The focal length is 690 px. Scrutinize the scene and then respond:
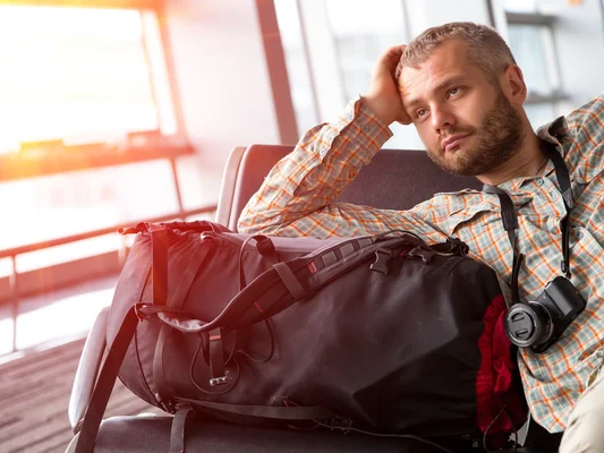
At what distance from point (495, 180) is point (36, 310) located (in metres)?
3.98

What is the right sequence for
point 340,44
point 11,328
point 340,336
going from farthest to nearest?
point 340,44
point 11,328
point 340,336

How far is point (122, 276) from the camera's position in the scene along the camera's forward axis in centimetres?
127

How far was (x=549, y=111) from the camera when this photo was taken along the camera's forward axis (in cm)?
645

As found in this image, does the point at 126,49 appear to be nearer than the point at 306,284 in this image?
No

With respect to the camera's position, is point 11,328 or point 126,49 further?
point 126,49

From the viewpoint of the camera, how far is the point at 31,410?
8.91ft

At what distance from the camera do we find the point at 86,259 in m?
5.89

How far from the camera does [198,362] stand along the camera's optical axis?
1141mm

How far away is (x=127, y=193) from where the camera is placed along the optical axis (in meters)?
6.19

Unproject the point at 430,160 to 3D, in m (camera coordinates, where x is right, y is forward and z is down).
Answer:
(0.31, 1.66, -0.16)

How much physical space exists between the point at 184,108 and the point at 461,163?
5317 millimetres

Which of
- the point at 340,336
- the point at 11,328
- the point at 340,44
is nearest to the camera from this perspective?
the point at 340,336

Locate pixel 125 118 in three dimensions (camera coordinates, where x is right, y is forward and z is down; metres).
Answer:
(-1.59, 6.23, -0.97)

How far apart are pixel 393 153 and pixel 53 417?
1737mm

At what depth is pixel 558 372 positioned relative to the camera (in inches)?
41.7

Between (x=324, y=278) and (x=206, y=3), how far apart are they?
205 inches

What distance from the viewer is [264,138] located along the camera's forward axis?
5.67 meters

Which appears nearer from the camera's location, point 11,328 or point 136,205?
point 11,328

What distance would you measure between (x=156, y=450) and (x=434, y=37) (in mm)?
943

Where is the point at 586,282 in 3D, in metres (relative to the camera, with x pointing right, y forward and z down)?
(0.46, 1.12, 0.09)

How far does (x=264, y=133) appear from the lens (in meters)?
5.65

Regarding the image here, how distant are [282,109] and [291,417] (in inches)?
183
